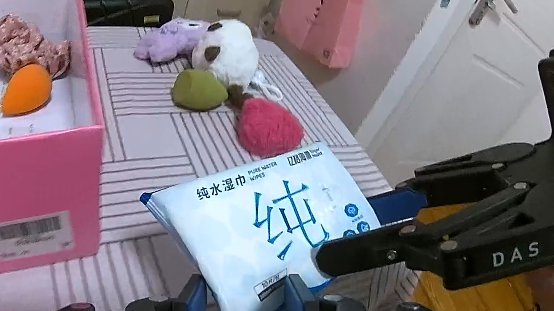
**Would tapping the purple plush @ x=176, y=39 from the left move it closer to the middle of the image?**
Yes.

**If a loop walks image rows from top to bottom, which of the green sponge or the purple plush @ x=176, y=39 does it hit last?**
The green sponge.

